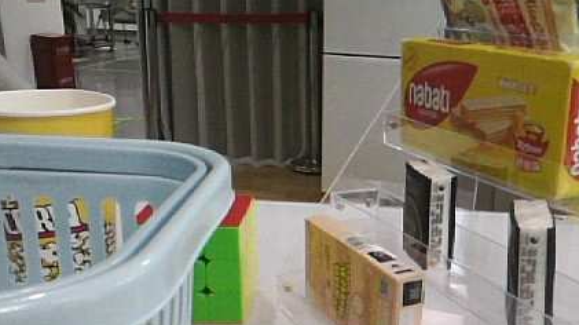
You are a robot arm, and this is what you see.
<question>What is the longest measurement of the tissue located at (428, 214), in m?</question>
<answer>The object referred to as the tissue located at (428, 214) is roughly 0.079 metres long.</answer>
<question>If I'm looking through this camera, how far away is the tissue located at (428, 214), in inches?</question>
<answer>The tissue located at (428, 214) appears at a camera distance of 19.6 inches.</answer>
